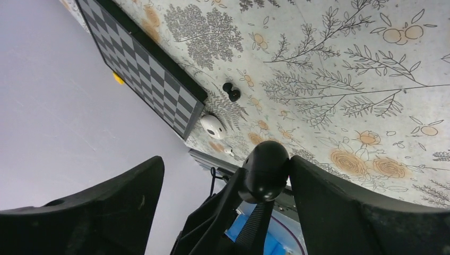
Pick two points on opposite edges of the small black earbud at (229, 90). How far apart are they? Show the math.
Actual span ≈ 2.7 cm
Endpoints: (223, 84), (238, 99)
Apparent span = √((238 − 223)² + (99 − 84)²) = 21 px
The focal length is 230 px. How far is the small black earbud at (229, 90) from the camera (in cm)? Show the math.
Depth = focal length × actual span / apparent span = 230 × 2.7 / 21 = 29.6 cm
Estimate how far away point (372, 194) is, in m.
0.081
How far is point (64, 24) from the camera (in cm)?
62.8
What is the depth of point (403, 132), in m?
0.176
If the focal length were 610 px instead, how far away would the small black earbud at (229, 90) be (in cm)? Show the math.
Depth = focal length × actual span / apparent span = 610 × 2.7 / 21 = 78.4 cm
